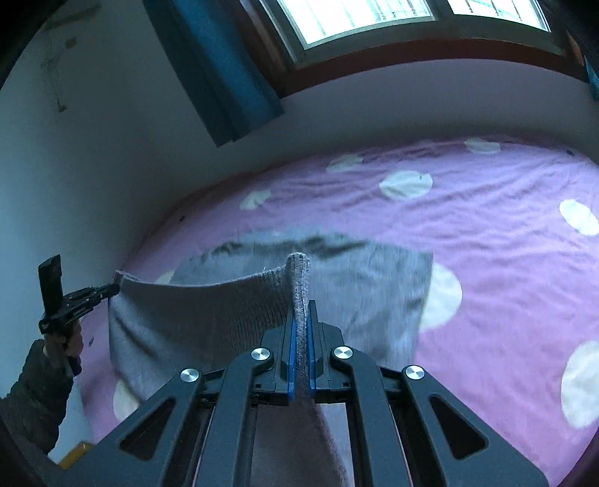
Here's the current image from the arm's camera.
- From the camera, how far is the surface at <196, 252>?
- I'd estimate 50.8cm.
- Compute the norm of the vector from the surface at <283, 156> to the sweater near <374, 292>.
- My estimate is 63.2cm.
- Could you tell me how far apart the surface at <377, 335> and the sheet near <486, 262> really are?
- My estimate is 16.3cm.
